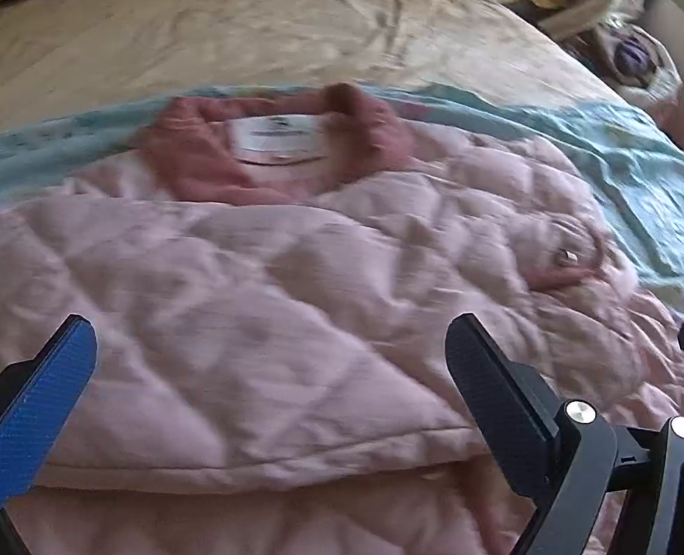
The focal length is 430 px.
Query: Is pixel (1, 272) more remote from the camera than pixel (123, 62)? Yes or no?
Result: No
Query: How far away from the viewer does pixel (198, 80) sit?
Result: 475 mm
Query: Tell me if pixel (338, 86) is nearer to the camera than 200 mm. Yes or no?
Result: No
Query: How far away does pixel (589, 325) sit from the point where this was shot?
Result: 229 mm
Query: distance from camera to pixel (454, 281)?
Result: 255 mm
